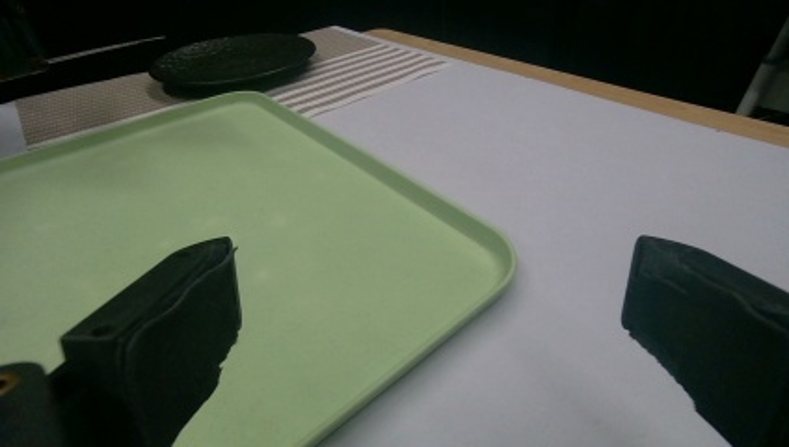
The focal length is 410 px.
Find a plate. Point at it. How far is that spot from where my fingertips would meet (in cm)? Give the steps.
Where the fingertips would meet: pixel (425, 254), depth ~ 11.2 cm
Plate: pixel (220, 62), depth ~ 53.0 cm
Forward = object depth - fingertip depth = 53.0 - 11.2 = 41.8 cm
Right of the fingertips ~ -23.6 cm
Down from the fingertips ~ -22.2 cm
Distance = sqrt(forward**2 + right**2 + down**2) = sqrt(41.8**2 + (-23.6)**2 + (-22.2)**2) = 52.9 cm
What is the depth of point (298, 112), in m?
0.379
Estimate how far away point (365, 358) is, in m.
0.184
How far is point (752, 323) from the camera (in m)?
0.062
